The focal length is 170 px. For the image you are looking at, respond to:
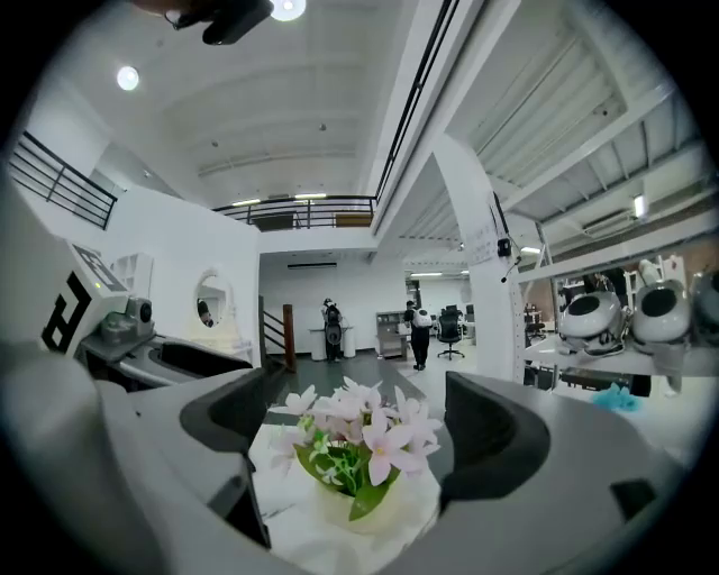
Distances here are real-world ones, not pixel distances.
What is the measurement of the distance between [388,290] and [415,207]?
93.82 inches

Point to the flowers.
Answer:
[362,432]

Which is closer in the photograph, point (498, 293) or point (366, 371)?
point (498, 293)

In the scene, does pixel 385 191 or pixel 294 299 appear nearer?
pixel 385 191

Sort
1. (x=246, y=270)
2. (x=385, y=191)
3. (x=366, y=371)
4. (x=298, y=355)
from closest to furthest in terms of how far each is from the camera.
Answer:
(x=246, y=270) < (x=385, y=191) < (x=366, y=371) < (x=298, y=355)

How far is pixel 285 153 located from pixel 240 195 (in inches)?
98.36

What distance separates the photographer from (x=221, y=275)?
1.504m

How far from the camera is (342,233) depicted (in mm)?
3295

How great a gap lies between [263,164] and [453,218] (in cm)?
539.3

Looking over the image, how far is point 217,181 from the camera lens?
4028 mm

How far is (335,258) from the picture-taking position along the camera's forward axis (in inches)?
162.45

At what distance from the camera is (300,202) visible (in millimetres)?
3355

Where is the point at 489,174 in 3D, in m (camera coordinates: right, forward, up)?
(1.657, 1.624, 1.436)

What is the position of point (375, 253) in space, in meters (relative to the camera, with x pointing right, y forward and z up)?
(0.363, 3.806, 0.759)

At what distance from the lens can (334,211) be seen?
11.358 feet

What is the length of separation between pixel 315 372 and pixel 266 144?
18.613ft

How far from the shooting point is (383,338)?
397.9 cm

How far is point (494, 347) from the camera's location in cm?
79.1
